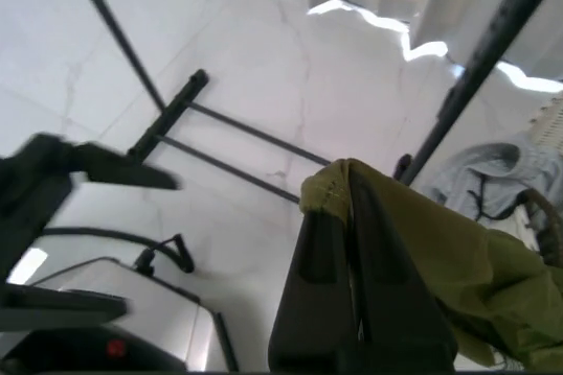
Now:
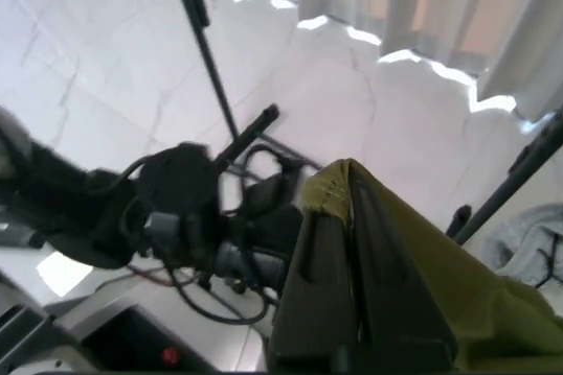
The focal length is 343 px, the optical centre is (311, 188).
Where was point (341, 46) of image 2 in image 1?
[267, 0]
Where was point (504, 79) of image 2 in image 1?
[434, 25]
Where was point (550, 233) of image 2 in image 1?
[478, 174]
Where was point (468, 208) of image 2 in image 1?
[408, 157]
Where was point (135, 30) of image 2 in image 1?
out of view
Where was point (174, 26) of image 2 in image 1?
out of view
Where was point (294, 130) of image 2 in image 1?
[228, 95]
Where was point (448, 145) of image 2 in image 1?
[385, 97]
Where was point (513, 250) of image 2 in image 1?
[446, 194]
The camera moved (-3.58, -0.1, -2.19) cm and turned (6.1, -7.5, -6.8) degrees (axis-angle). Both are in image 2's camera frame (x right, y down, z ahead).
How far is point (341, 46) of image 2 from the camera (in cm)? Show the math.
Match in image 1: (267, 0)
Lens distortion: small
Without the rotation = (267, 0) rotated by (-6.1, 7.5, 6.8) degrees = (332, 45)
Parallax in x = 332 - 341 = -9 px, too small to triangulate
Depth ≈ 139.9 cm
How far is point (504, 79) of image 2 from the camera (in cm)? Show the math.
Match in image 1: (434, 25)
Lens distortion: small
Without the rotation = (434, 25) rotated by (-6.1, 7.5, 6.8) degrees = (498, 78)
Parallax in x = 498 - 504 = -6 px, too small to triangulate
Depth ≈ 112.3 cm
